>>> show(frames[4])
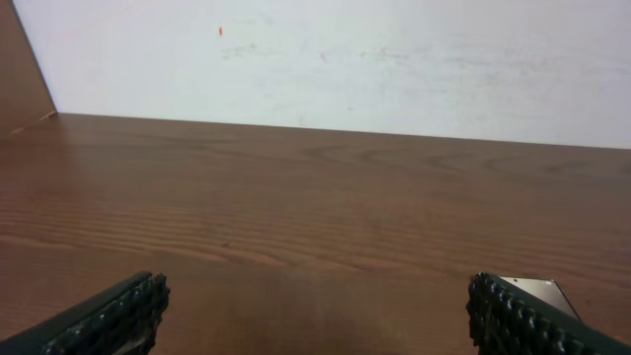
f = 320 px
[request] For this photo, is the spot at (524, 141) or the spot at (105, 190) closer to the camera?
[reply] spot at (105, 190)
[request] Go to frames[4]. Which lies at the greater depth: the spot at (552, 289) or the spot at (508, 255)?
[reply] spot at (508, 255)
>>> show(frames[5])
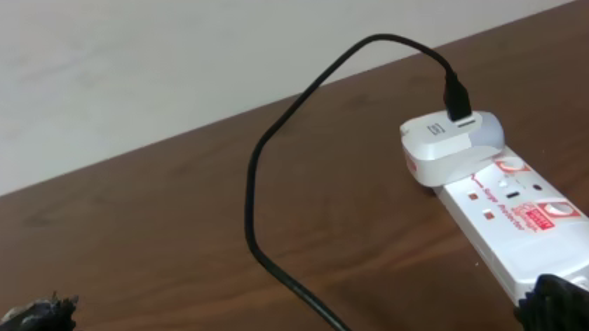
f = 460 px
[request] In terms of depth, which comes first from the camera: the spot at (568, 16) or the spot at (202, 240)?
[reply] spot at (202, 240)
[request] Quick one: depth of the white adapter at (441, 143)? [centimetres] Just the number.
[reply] 32.6
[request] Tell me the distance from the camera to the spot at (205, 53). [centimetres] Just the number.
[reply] 57.8
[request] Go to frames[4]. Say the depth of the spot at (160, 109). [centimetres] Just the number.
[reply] 62.0
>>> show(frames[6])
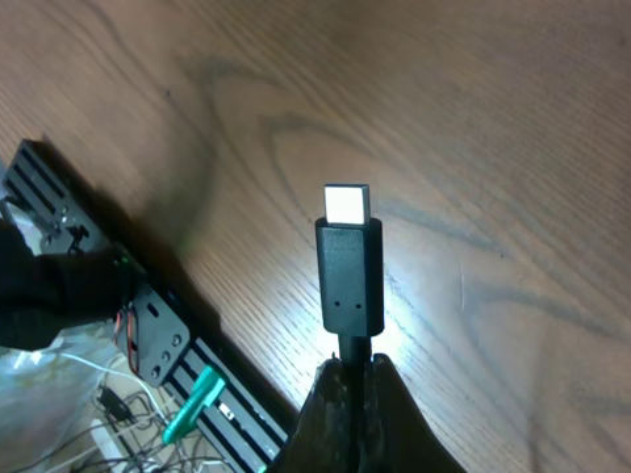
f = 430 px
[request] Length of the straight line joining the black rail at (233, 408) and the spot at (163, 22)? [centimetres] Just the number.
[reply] 35.7
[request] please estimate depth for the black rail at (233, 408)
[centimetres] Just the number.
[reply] 35.1
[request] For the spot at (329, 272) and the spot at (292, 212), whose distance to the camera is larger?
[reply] spot at (292, 212)
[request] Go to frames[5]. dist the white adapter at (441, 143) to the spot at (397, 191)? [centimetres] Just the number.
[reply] 7.4
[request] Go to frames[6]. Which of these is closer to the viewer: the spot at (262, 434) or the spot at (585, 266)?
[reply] spot at (585, 266)
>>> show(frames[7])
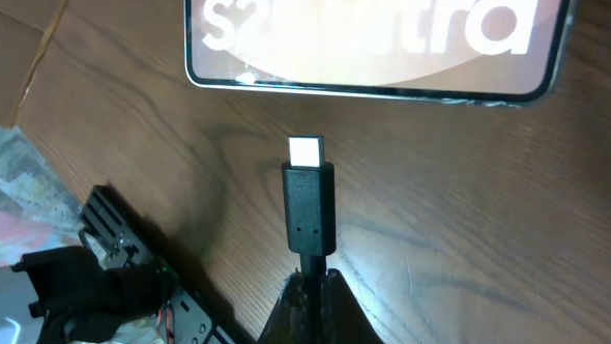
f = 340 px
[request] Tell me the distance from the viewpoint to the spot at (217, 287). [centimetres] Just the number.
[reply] 40.7
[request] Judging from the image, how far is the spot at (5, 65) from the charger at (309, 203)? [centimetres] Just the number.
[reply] 82.7
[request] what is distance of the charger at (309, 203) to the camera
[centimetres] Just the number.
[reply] 8.9
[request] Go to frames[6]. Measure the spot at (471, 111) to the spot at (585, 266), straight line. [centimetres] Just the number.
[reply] 12.5
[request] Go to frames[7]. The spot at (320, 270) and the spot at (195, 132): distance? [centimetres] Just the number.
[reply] 40.5
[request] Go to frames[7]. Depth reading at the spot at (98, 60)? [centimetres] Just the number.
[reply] 58.4
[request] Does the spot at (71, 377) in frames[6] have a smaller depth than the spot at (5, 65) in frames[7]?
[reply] yes
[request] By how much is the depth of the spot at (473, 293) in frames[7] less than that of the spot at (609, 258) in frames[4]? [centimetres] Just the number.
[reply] 6.2
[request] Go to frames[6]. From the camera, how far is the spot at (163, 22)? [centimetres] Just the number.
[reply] 41.1
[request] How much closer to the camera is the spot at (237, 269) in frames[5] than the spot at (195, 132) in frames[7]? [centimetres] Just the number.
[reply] 9.1
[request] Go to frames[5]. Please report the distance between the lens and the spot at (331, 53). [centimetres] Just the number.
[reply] 59.6
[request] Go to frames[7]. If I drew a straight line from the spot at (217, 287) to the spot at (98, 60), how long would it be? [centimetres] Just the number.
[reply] 45.7
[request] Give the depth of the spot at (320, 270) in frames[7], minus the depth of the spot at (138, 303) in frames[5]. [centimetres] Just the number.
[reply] -27.8
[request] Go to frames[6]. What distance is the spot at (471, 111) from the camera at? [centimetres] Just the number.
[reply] 28.7
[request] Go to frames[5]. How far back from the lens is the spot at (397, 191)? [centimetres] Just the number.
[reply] 38.8
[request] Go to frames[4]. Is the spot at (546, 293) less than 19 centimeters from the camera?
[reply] no
